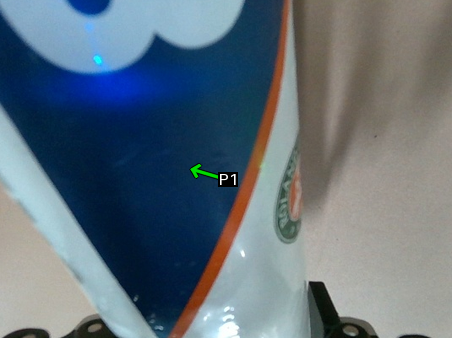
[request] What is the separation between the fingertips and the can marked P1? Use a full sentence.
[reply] The can marked P1 is located 112 mm from the end effector's fingertips.
